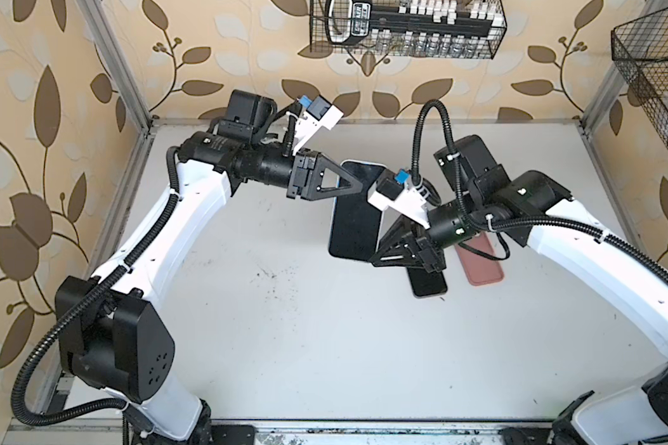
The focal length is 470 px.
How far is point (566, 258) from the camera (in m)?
0.51
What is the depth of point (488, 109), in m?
1.23
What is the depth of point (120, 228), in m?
1.05
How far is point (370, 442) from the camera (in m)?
0.76
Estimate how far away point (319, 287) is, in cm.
93.5
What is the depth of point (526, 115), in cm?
125.1
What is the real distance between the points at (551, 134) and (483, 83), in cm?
22.4
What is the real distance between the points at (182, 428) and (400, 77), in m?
0.86
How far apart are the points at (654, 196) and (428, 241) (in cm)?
68.4
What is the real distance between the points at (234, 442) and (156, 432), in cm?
18.6
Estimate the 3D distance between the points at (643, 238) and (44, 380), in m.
1.28
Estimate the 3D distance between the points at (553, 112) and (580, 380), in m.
0.67
